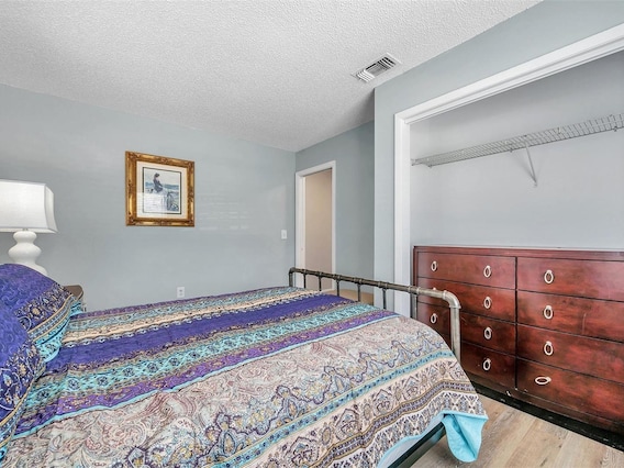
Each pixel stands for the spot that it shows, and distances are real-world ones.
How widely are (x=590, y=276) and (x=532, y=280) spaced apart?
27cm

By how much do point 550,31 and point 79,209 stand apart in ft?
12.8

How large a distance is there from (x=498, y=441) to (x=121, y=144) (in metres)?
3.93

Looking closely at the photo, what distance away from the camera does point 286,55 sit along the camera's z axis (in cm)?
204

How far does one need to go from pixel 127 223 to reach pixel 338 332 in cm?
277

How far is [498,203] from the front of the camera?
241 centimetres

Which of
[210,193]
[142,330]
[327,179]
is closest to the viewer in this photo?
[142,330]

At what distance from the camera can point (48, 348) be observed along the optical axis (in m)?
1.03

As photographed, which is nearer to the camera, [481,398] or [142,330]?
[142,330]

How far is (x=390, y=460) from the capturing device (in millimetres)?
1153

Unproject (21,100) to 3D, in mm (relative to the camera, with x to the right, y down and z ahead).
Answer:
(-2549, -1172, 2520)

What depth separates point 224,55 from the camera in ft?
6.67

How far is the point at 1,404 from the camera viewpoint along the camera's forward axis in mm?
585

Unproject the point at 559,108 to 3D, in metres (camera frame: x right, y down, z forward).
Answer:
(1.85, -0.94, 2.07)

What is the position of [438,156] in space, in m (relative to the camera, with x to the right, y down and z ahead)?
(1.15, -0.70, 2.53)

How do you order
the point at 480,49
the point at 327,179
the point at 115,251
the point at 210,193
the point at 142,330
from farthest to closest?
the point at 327,179 → the point at 210,193 → the point at 115,251 → the point at 480,49 → the point at 142,330

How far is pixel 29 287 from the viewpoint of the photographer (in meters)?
1.16

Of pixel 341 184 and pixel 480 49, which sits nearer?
pixel 480 49

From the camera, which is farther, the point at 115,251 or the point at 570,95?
the point at 115,251

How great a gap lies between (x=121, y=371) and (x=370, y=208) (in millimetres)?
2798

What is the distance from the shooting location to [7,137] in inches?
97.7

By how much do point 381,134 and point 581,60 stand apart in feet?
4.18

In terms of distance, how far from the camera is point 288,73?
89.2 inches
